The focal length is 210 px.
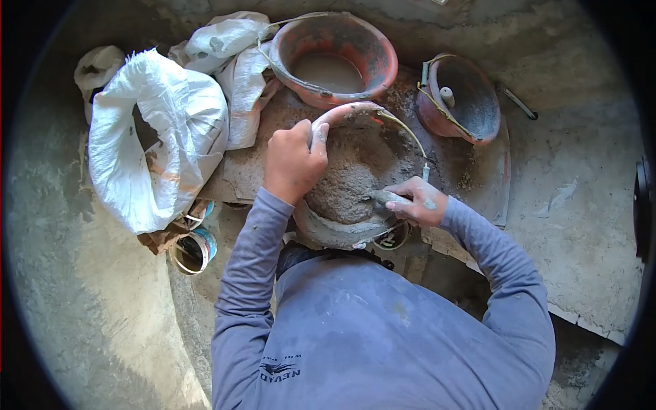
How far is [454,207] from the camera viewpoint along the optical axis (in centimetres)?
32.7

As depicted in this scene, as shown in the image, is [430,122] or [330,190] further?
[430,122]

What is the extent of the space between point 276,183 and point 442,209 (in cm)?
28.3

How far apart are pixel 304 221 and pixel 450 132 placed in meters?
0.483

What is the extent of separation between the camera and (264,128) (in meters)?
0.549

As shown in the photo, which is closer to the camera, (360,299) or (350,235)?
(360,299)

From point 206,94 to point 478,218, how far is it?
0.580 m

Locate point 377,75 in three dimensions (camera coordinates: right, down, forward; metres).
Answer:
(0.127, -0.342, 0.451)

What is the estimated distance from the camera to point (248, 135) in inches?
19.17

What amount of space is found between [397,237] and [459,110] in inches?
36.25

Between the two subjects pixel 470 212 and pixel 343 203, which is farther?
pixel 343 203

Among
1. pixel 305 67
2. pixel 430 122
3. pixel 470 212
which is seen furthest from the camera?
pixel 430 122

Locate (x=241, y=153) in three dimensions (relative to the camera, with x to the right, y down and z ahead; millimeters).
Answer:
(-246, -159, 549)

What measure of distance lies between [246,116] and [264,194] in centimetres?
26.7

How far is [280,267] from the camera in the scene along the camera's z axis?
67.8cm

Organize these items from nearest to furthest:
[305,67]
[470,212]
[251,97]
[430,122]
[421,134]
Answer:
[470,212] < [251,97] < [305,67] < [430,122] < [421,134]

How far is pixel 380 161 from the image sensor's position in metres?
0.495

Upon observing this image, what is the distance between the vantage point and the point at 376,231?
454mm

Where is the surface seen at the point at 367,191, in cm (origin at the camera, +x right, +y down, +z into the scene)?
(8.3, -3.8, 44.1)

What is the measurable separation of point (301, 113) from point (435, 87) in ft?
1.232

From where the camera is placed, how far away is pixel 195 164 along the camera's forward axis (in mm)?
341

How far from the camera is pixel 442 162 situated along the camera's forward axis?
63.4 cm

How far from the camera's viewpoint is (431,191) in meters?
0.349
